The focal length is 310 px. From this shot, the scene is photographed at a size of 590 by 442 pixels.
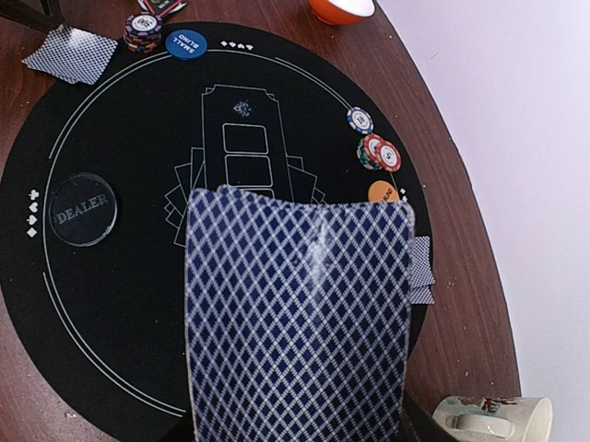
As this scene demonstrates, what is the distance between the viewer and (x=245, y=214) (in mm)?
68

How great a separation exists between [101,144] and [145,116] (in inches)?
1.97

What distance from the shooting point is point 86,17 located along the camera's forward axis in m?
0.26

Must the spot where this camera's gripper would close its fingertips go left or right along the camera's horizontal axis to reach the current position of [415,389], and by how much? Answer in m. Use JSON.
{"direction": "right", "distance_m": 0.138}

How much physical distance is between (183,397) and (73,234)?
160mm

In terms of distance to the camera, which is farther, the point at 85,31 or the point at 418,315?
the point at 418,315

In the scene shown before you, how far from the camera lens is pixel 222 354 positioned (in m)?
0.06

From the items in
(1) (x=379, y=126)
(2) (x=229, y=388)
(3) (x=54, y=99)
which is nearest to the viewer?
(2) (x=229, y=388)

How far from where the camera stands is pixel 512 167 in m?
0.42

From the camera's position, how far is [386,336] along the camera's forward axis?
67 mm

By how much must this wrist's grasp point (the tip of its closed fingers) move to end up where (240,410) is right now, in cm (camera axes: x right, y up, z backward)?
(-1.5, 1.2, 3.1)

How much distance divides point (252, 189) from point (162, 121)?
110 millimetres

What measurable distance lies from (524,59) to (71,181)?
605 millimetres

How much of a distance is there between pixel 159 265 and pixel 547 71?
562 millimetres

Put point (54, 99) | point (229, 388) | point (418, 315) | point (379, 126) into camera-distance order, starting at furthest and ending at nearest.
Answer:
point (379, 126)
point (418, 315)
point (54, 99)
point (229, 388)

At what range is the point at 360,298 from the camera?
0.07 meters

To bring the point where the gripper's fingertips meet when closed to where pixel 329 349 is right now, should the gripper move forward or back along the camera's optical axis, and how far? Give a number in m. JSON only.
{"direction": "back", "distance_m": 0.026}

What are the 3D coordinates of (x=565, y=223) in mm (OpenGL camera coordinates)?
(408, -7, -358)

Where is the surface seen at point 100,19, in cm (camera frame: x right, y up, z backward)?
(-23.2, 23.3, -26.4)

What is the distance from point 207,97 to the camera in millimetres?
299

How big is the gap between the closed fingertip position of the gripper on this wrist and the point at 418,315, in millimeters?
297

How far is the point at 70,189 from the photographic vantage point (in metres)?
0.21

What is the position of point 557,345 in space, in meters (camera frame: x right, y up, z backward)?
(0.441, -0.217, -0.376)

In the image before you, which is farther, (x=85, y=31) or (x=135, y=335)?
(x=85, y=31)

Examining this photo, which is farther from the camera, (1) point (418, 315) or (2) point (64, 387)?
(1) point (418, 315)

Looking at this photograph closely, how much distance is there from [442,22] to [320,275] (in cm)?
59.5

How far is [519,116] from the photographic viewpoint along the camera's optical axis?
39.1 centimetres
